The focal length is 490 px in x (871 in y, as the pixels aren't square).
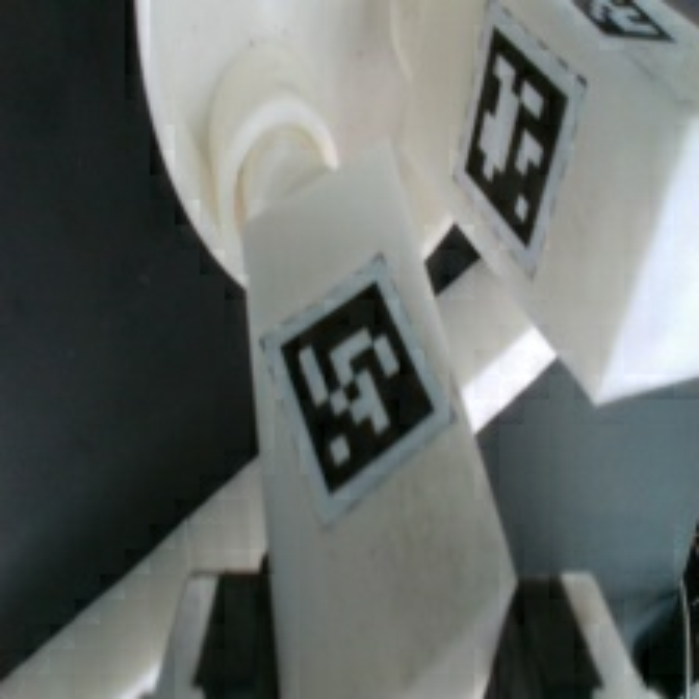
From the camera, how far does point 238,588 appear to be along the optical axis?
0.255 feet

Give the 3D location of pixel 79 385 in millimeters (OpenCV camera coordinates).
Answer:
(-92, 8, 166)

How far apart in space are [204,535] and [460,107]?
0.460 feet

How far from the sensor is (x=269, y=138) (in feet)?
0.402

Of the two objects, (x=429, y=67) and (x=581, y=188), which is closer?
(x=581, y=188)

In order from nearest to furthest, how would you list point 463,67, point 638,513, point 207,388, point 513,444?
point 463,67
point 207,388
point 513,444
point 638,513

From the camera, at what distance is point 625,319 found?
9.3 cm

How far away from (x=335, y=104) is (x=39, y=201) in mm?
86

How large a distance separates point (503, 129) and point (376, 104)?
56 mm

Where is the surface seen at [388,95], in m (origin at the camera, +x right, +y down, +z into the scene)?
(0.011, -0.044, 0.155)

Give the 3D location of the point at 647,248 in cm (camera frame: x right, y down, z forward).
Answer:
(5.1, -0.9, 8.7)

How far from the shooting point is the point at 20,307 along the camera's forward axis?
0.488 ft

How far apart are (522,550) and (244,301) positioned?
9.25 inches

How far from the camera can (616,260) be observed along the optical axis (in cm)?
9.1

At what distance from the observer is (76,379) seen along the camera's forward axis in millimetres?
165

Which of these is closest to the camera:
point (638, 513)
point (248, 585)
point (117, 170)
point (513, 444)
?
point (248, 585)

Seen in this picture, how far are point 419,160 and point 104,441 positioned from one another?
125 mm

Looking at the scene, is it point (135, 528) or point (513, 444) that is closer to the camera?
point (135, 528)

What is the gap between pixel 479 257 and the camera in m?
0.210

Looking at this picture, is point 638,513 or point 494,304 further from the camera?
point 638,513

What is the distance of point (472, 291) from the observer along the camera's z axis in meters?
0.204

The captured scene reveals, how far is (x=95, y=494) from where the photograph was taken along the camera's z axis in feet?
0.609
